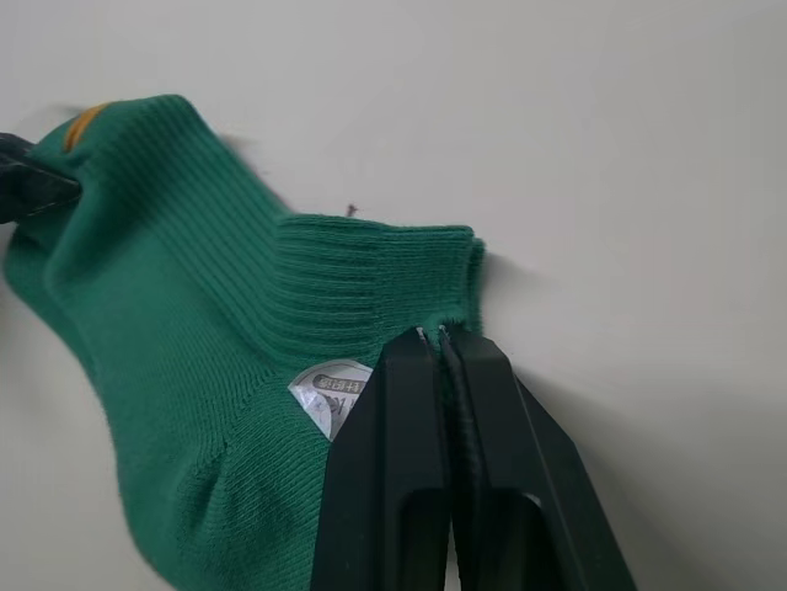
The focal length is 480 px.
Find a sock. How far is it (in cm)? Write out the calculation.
Position in the image: (194, 294)
Edge pixels: (128, 524), (276, 196)
Size in pixels = √((276 - 128)² + (524 - 196)²) = 360 px
Actual size ≈ 8.5 cm
Distance = focal length · actual size / size in pixels = 480 · 8.5 / 360 = 11.3 cm
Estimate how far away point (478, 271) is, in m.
0.11
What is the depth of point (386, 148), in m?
0.13
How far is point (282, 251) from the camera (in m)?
0.11
